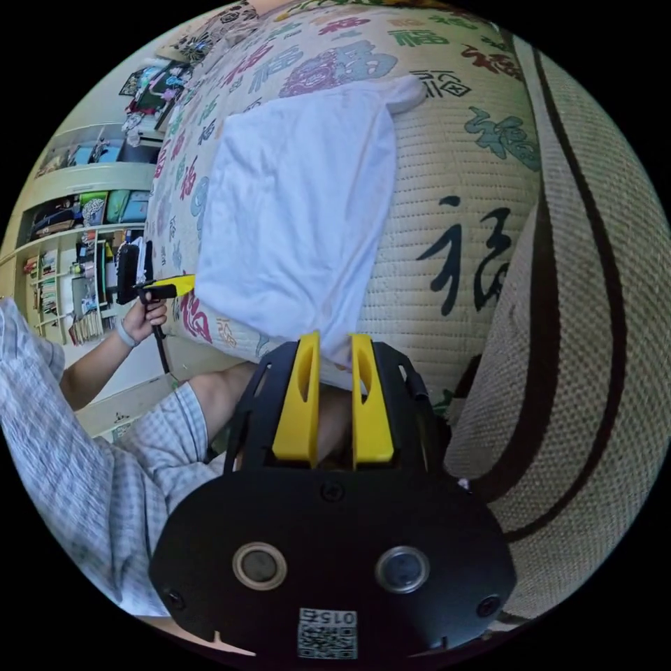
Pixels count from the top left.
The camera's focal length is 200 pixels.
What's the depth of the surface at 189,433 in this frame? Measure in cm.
32 centimeters
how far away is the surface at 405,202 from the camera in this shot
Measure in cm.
15 centimeters
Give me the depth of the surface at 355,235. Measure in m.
0.18 meters
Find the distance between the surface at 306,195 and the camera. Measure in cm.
19 centimeters
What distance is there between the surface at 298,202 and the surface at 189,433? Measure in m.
0.46 meters
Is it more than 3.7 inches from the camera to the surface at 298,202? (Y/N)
Y
